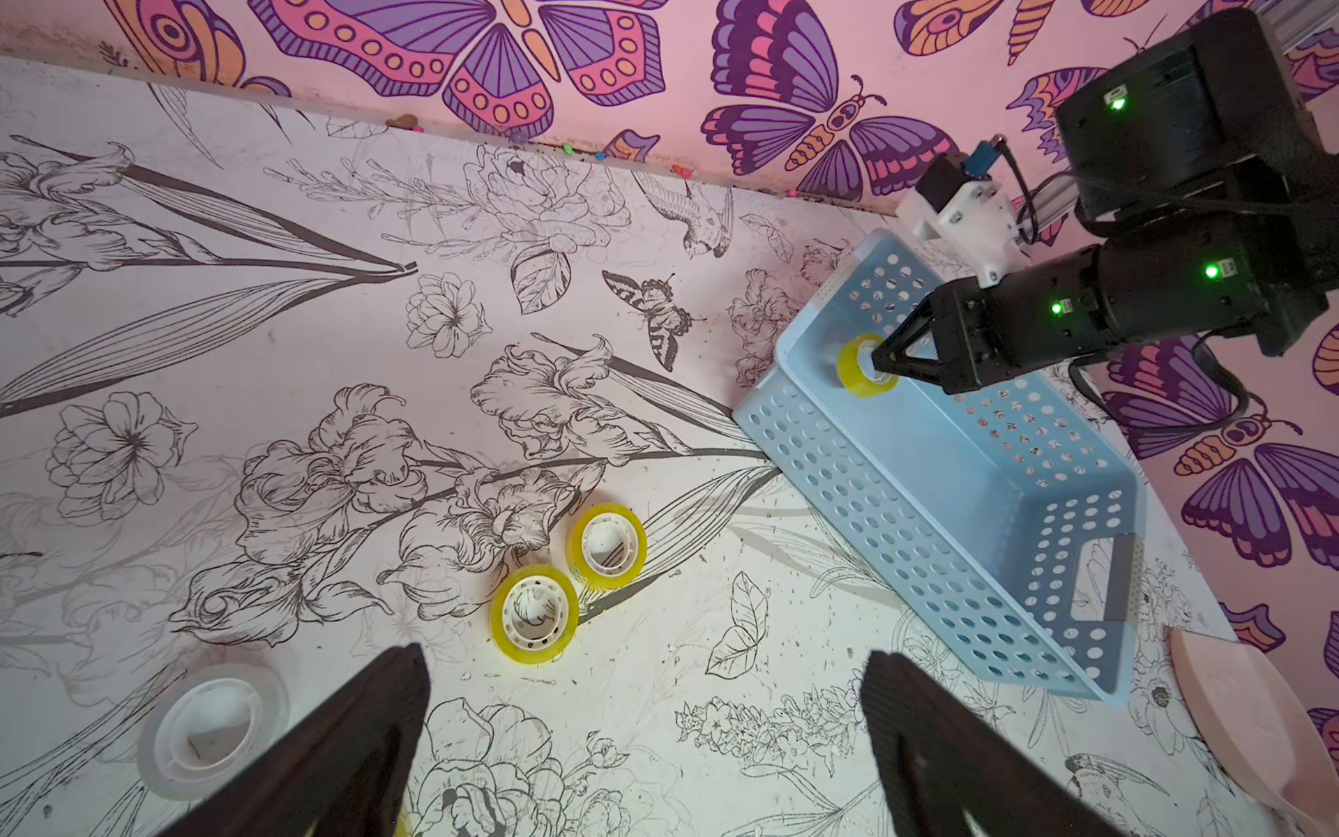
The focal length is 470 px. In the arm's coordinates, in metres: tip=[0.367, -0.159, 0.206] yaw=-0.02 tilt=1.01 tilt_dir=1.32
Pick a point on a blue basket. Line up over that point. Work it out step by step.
Blue basket: pixel (969, 489)
Going straight down, the gripper lands at: (527, 681)
Error right in the image: about 0.378 m
Error up in the image: about 0.142 m
Image right, in the arm's axes = (cos(yaw), sin(yaw)) = (cos(-0.02), sin(-0.02)) = (1.000, -0.020)
Image up, in the arm's axes = (-sin(yaw), cos(yaw)) = (0.020, 1.000)
Move = error right * image right + error up * image up = 0.378 * (1.000, -0.020) + 0.142 * (0.020, 1.000) = (0.381, 0.134) m
New position = tip + move = (0.367, -0.159) + (0.381, 0.134) = (0.748, -0.025) m
Distance to move = sqrt(0.381^2 + 0.134^2) = 0.404 m
Lined up before moving (within 0.02 m)? 0.404 >= 0.02, so no
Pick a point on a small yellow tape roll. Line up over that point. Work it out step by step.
Small yellow tape roll: pixel (607, 542)
Going straight down, the gripper lands at: (527, 681)
Error right in the image: about 0.042 m
Error up in the image: about 0.074 m
Image right, in the arm's axes = (cos(yaw), sin(yaw)) = (cos(-0.02), sin(-0.02)) = (1.000, -0.020)
Image up, in the arm's axes = (-sin(yaw), cos(yaw)) = (0.020, 1.000)
Move = error right * image right + error up * image up = 0.042 * (1.000, -0.020) + 0.074 * (0.020, 1.000) = (0.043, 0.073) m
New position = tip + move = (0.367, -0.159) + (0.043, 0.073) = (0.410, -0.086) m
Distance to move = sqrt(0.043^2 + 0.073^2) = 0.085 m
Lined up before moving (within 0.02 m)? 0.085 >= 0.02, so no
